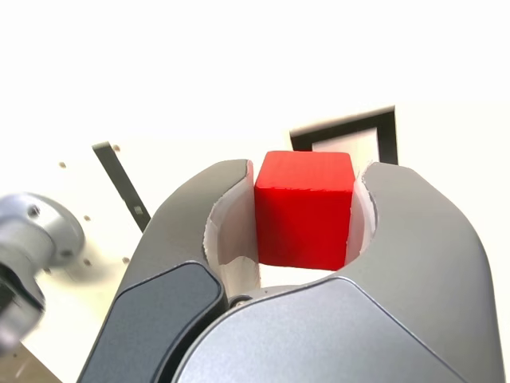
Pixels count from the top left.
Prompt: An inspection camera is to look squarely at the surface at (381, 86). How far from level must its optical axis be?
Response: 90°

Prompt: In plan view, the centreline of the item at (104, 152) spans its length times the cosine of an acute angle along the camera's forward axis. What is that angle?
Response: 19°

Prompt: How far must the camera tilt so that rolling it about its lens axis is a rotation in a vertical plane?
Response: 60°

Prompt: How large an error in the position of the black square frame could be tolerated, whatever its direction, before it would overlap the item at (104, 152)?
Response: 6.7 in

